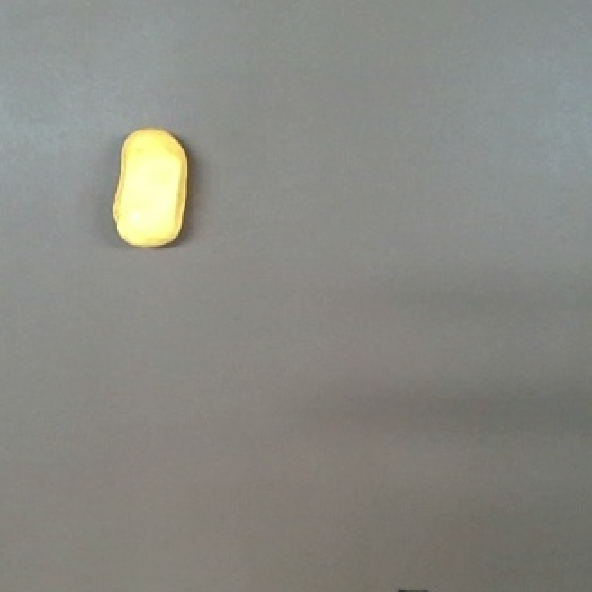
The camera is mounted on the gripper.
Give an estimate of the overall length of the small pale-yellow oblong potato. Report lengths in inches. ~3.5 inches
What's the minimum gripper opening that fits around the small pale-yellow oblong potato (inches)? ~2.1 inches
